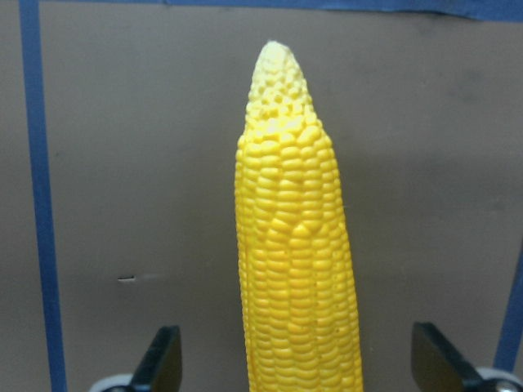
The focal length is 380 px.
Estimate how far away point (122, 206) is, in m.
0.19
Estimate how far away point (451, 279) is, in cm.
17.9
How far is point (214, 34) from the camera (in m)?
0.17
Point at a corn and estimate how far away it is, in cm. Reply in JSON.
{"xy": [297, 281], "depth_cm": 14.0}
